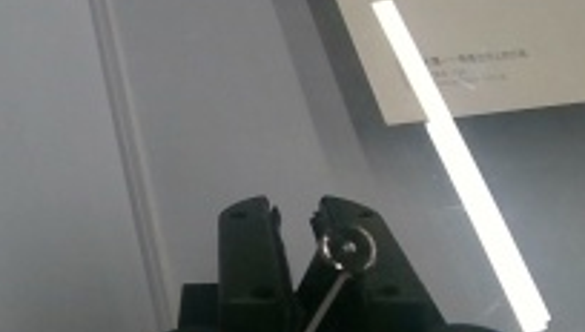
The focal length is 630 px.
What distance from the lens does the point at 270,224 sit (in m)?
0.10

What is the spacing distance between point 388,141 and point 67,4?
95 mm

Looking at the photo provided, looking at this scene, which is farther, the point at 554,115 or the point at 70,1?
the point at 554,115

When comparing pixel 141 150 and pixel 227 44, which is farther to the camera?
pixel 227 44

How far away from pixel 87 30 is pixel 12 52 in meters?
0.02

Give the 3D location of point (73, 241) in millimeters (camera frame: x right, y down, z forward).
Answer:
(-44, 15, 121)

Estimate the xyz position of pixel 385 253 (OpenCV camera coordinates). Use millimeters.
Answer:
(13, 12, 87)

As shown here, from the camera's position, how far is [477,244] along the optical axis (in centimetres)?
18.3

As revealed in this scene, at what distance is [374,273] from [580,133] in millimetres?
186

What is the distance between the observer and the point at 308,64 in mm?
183

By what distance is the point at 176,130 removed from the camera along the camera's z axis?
148 mm

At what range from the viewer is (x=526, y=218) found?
0.20 metres

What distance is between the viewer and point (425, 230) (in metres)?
0.17

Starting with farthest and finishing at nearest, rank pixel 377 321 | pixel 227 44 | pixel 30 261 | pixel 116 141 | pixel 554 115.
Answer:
pixel 554 115 → pixel 227 44 → pixel 116 141 → pixel 30 261 → pixel 377 321

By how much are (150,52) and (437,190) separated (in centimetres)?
9.0

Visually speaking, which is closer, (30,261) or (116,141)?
(30,261)

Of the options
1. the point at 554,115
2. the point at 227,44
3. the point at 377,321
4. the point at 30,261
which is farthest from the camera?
the point at 554,115

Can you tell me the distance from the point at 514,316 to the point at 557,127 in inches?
3.42

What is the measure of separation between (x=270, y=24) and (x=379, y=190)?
0.06m

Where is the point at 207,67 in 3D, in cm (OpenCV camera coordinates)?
(-2.2, -2.5, 16.3)

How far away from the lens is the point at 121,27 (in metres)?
0.16

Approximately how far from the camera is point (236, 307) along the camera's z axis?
75mm

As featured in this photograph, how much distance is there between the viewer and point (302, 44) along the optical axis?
0.612 ft
